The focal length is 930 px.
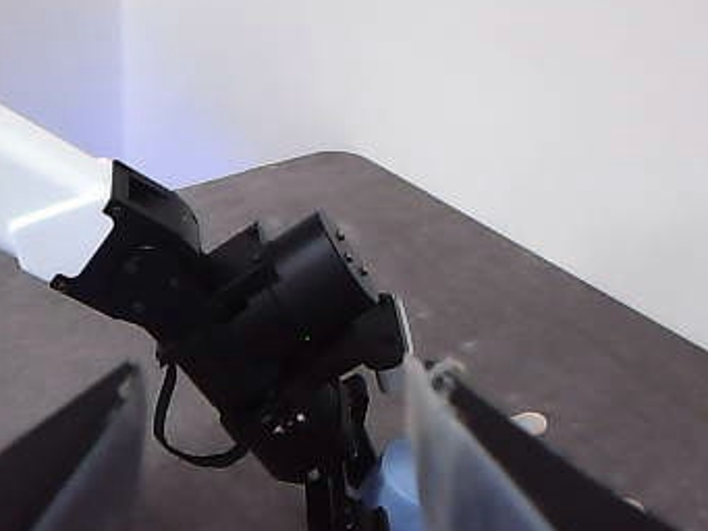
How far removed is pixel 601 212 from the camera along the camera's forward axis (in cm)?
98.1

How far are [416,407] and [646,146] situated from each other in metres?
0.84

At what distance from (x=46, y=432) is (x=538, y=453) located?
5.4 cm

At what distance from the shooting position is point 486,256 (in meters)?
1.04

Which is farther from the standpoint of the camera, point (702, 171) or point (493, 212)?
point (493, 212)

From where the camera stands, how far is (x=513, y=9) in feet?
3.18

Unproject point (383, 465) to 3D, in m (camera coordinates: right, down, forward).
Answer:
(0.016, 0.113, 0.541)

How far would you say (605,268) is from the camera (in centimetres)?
100.3

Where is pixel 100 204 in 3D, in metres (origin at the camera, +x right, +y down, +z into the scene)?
(-0.116, -0.028, 0.421)

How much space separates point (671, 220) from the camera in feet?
3.03

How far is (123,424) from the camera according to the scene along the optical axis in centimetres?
11.1

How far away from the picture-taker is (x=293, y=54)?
1.24m

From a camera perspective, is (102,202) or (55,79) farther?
(55,79)

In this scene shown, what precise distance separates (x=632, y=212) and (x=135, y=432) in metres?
0.89

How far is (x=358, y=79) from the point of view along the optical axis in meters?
1.17

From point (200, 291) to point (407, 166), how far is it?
0.74 metres

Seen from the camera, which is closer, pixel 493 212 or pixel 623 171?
pixel 623 171

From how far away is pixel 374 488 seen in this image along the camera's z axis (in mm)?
532

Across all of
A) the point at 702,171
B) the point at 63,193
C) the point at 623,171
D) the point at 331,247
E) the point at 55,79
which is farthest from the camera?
the point at 55,79

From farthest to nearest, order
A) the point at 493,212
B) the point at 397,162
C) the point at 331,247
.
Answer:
1. the point at 397,162
2. the point at 493,212
3. the point at 331,247

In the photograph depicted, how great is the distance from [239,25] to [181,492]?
30.70 inches

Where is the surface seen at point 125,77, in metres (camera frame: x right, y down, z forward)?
(-0.401, -0.330, 1.606)

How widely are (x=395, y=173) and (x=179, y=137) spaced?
49.5 cm
